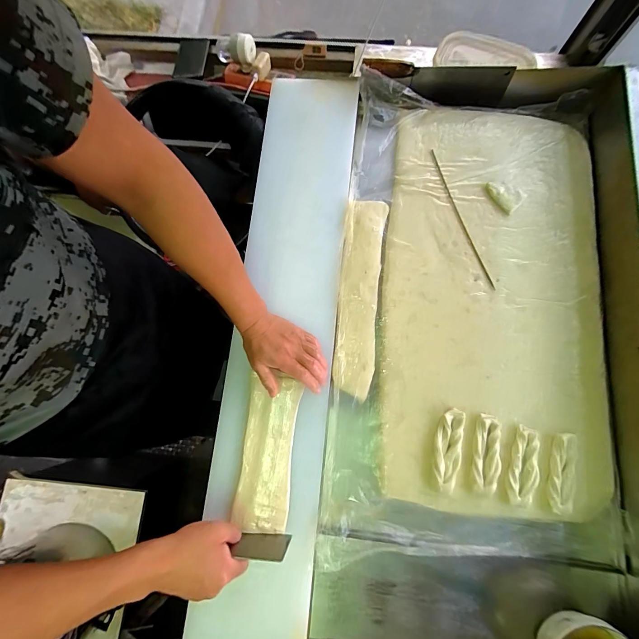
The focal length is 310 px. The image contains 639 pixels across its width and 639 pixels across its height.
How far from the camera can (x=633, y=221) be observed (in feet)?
1.70

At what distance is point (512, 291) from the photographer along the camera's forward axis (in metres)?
0.54

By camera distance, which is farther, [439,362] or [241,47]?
[241,47]

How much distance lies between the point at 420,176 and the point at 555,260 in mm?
290

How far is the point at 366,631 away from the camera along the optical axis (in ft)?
1.53

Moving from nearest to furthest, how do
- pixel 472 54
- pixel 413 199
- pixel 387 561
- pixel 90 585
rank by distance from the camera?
pixel 90 585 → pixel 387 561 → pixel 413 199 → pixel 472 54

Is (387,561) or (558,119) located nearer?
(387,561)

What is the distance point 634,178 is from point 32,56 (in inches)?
31.86

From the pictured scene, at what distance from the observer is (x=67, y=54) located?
0.682 ft

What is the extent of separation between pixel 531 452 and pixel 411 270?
343 millimetres

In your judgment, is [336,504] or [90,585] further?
[336,504]

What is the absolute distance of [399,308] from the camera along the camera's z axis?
54.9 cm

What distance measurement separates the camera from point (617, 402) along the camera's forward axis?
48.7 cm

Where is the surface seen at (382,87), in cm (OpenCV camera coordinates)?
(13.6, -50.2, 67.0)

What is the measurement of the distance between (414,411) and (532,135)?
23.82 inches

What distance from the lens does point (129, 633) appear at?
3.429 feet

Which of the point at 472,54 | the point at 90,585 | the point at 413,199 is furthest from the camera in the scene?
the point at 472,54

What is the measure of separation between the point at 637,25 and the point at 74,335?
43.48 inches

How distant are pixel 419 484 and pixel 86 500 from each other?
966 millimetres

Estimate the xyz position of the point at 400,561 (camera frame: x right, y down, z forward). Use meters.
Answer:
(0.124, 0.372, 0.475)

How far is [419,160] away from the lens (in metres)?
0.64

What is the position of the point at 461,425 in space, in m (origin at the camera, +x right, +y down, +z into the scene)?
(0.223, 0.166, 0.486)

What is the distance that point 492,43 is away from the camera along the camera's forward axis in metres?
0.76
